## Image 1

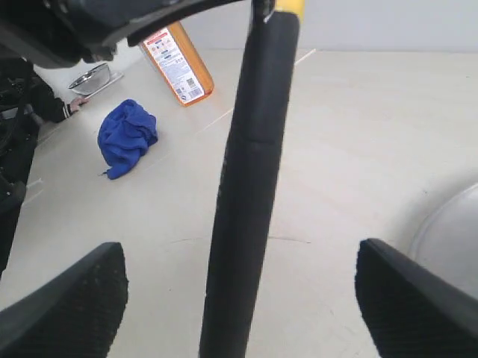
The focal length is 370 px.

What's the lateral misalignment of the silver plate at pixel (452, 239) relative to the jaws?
157mm right to line up with the silver plate at pixel (452, 239).
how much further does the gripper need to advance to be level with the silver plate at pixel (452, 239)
134mm from the fingertips.
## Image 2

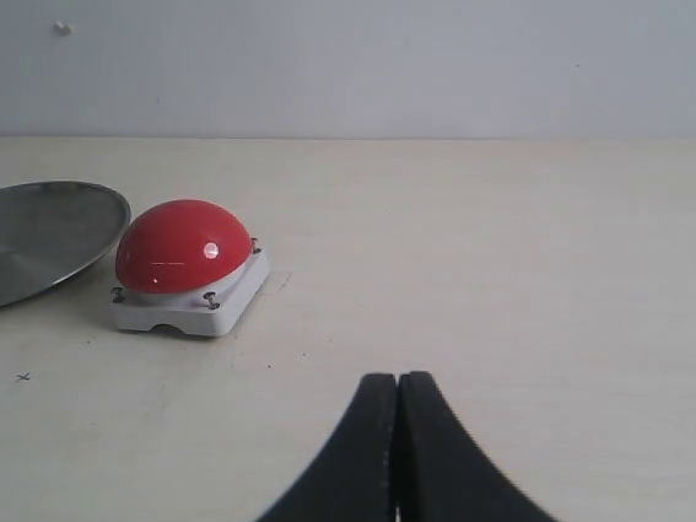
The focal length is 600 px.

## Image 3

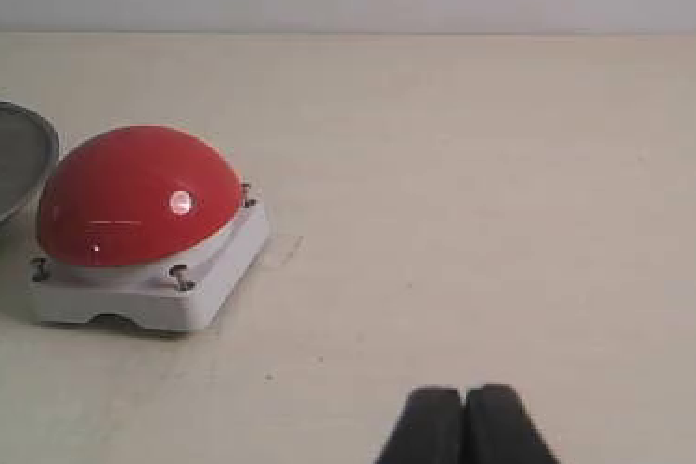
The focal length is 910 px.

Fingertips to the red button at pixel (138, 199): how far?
311mm from the fingertips.
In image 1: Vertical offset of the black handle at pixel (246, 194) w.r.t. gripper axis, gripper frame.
Nudge it 26mm up.
